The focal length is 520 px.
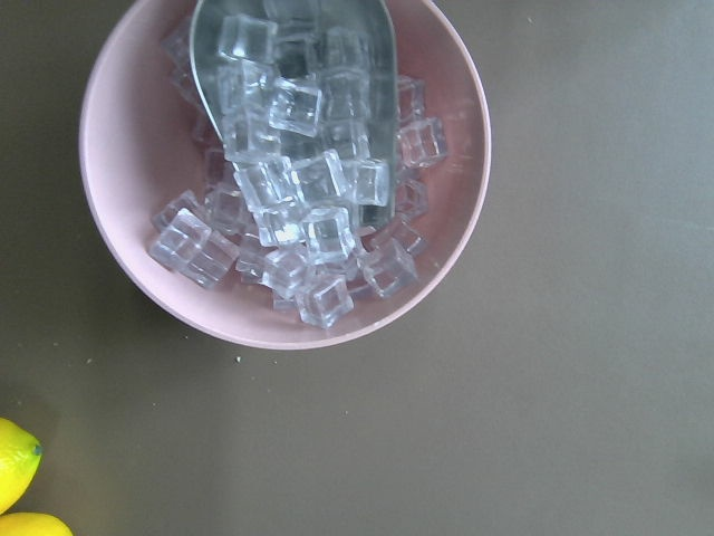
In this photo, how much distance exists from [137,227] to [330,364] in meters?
0.158

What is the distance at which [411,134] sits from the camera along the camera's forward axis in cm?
29.4

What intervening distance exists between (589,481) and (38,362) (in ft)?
1.307

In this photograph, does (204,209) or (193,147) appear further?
(193,147)

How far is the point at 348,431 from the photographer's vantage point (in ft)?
1.196

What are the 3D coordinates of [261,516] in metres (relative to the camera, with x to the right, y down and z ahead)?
(-0.068, 0.176, 0.364)

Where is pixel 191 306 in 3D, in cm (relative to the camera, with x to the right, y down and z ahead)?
(-8.6, 2.1, 26.6)

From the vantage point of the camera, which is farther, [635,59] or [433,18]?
[635,59]

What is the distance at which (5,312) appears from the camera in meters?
0.341

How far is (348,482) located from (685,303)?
27.7cm

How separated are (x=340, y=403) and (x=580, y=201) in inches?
8.71

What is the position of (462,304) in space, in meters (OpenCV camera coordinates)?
(0.073, 0.027, 0.364)

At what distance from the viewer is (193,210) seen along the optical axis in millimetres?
296

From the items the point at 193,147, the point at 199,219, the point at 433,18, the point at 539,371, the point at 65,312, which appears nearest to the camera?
the point at 433,18

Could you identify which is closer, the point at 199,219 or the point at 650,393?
the point at 199,219

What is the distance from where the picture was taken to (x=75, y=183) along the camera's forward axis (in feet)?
1.109

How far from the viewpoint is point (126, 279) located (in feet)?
1.132

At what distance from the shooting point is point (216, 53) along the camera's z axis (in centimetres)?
25.6

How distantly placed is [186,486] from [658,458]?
34.4 centimetres

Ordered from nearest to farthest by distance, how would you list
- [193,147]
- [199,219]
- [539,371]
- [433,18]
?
[433,18] → [199,219] → [193,147] → [539,371]

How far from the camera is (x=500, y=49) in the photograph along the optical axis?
0.353 metres

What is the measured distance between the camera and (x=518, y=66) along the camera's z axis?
0.354 metres

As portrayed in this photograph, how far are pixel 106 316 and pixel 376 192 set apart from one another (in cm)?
20.8
